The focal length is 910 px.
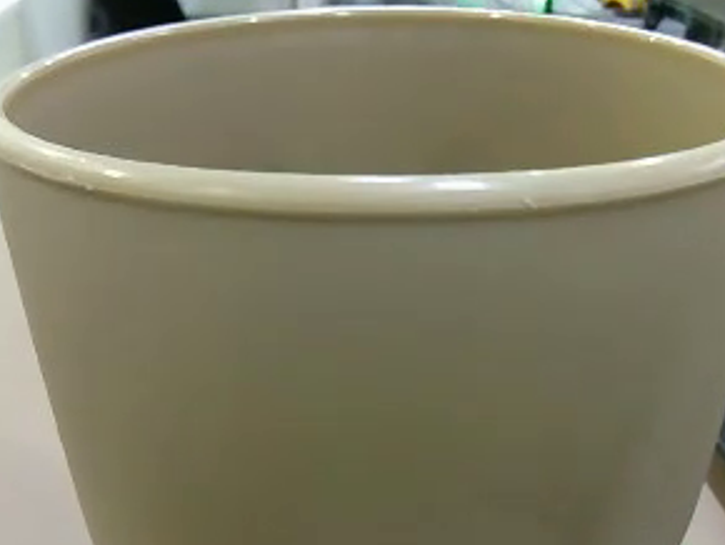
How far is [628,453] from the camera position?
70 mm

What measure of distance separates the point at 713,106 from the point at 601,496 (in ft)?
0.164

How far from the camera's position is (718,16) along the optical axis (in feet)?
6.832

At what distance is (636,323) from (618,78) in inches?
2.26

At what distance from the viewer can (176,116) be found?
0.114 m

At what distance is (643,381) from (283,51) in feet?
0.238

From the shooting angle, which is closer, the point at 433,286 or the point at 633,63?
the point at 433,286

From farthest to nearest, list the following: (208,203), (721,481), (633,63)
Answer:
(721,481) > (633,63) > (208,203)

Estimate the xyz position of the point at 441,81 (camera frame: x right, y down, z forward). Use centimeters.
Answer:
(1.1, -2.6, 12.3)

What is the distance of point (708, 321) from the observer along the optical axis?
0.068 m

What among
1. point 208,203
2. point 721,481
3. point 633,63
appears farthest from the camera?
point 721,481

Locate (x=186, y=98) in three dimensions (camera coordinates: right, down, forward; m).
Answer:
(-0.023, -0.022, 0.114)

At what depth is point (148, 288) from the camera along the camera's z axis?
0.202ft

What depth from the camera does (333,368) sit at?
0.061 metres

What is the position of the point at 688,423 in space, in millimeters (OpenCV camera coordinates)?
(28, 13, 74)

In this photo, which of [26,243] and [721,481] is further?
[721,481]

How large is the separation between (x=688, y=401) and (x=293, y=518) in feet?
0.110

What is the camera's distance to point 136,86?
0.109 m

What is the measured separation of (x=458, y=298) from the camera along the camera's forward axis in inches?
2.27

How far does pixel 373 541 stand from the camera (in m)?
0.069

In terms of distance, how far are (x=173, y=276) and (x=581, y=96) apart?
0.073 meters

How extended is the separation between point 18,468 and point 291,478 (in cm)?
23.9

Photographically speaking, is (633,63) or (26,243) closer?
(26,243)
